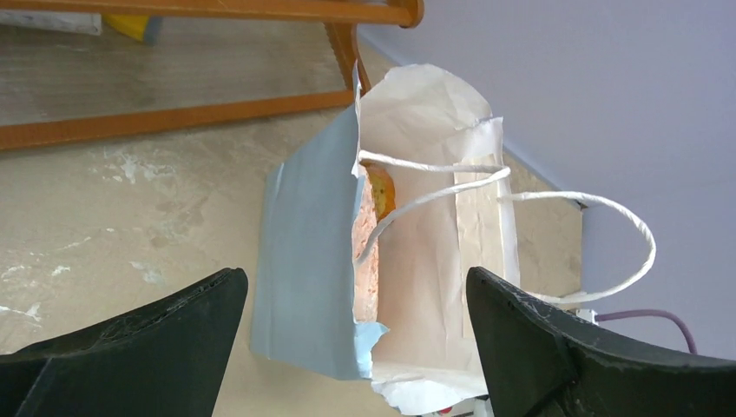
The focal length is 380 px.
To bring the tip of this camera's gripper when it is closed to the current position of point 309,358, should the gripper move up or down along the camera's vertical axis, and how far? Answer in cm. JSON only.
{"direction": "down", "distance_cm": 8.7}

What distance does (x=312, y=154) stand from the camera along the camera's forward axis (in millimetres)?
323

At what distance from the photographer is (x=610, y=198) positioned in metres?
0.899

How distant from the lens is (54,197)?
0.343 meters

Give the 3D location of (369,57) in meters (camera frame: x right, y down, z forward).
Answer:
(-0.006, -0.254, 0.613)

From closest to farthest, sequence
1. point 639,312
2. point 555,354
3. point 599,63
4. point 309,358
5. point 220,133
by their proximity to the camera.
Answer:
point 555,354
point 309,358
point 220,133
point 599,63
point 639,312

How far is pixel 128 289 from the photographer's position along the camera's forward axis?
1.186ft

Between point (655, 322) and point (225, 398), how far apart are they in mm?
807

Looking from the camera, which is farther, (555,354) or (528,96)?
(528,96)

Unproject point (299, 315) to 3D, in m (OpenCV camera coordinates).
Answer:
(-0.061, 0.085, 0.308)

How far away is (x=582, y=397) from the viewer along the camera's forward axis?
6.8cm

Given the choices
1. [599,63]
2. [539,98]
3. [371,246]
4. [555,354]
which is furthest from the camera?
[539,98]

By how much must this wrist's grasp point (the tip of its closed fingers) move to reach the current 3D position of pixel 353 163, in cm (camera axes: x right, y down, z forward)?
(-0.5, -5.4, 8.6)

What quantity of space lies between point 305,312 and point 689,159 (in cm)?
80.9

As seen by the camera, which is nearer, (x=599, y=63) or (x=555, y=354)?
(x=555, y=354)

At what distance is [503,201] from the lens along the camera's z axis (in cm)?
30.2

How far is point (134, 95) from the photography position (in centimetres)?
39.7

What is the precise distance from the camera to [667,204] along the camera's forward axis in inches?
32.20

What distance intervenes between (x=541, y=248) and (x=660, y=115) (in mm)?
319

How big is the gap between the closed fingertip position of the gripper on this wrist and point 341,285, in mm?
95

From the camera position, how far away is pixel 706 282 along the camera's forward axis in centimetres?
70.5

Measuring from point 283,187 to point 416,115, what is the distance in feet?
0.517

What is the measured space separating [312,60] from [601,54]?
0.430 metres

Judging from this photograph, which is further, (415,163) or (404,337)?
(415,163)

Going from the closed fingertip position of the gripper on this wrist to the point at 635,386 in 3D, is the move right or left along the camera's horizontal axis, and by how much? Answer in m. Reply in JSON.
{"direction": "right", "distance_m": 0.046}

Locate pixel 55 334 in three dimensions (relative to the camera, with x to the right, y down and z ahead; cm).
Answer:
(-28.0, 10.8, 32.5)

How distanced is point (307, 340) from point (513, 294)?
0.697 feet
